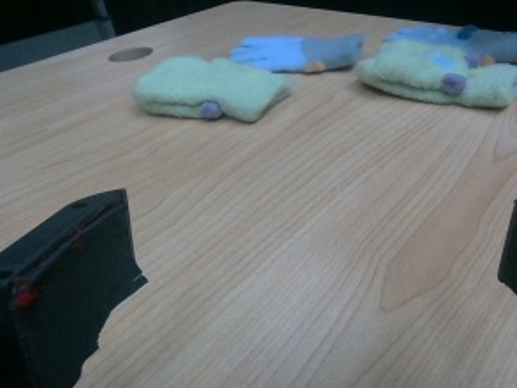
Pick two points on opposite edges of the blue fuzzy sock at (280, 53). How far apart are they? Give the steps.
True size ≈ 12.7 cm
Endpoints: (231, 55), (361, 52)
Apparent size = √((361 − 231)² + (55 − 52)²) = 130 px
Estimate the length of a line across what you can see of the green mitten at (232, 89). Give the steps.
True size ≈ 11.7 cm
Endpoints: (136, 83), (289, 94)
Apparent size = √((289 − 136)² + (94 − 83)²) = 153 px
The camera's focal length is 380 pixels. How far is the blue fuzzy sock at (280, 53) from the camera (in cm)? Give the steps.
Distance = focal length × true size / apparent size = 380 × 12.7 / 130 = 37.1 cm
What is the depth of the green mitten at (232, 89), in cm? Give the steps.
Distance = focal length × true size / apparent size = 380 × 11.7 / 153 = 29.1 cm
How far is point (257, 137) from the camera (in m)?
0.258
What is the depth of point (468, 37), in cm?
35.2
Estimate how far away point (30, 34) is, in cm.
146.9
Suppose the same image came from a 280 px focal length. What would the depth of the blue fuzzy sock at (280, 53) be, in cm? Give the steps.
Distance = focal length × true size / apparent size = 280 × 12.7 / 130 = 27.4 cm
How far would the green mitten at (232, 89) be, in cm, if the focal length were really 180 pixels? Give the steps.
Distance = focal length × true size / apparent size = 180 × 11.7 / 153 = 13.8 cm
